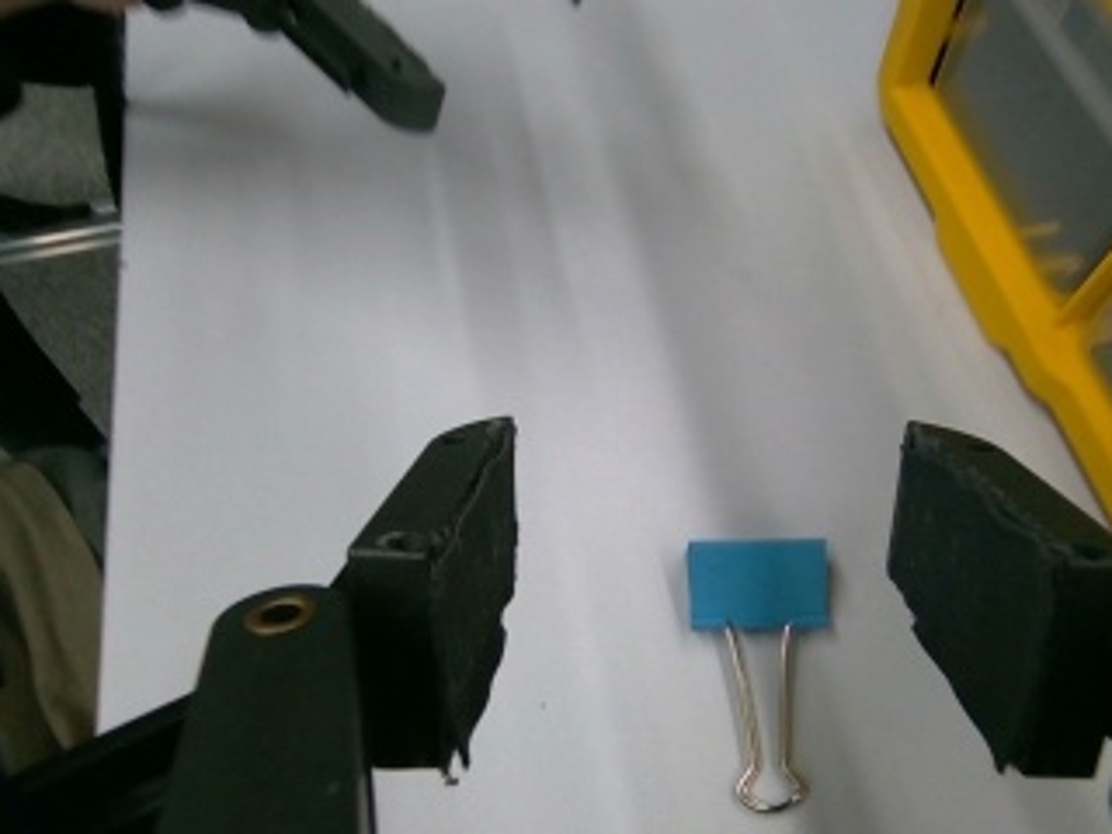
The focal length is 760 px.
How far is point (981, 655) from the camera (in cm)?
7.9
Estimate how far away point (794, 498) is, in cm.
25.4
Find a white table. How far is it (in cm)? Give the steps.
Pixel: (592, 314)
Edges: (116, 416), (1044, 416)
Size in pixels = 1044 - 116 = 928 px
True size ≈ 33.1 cm
Distance = focal length × true size / size in pixels = 760 × 33.1 / 928 = 27.1 cm
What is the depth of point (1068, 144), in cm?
23.7
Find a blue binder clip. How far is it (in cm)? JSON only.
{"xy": [755, 582], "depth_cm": 22.5}
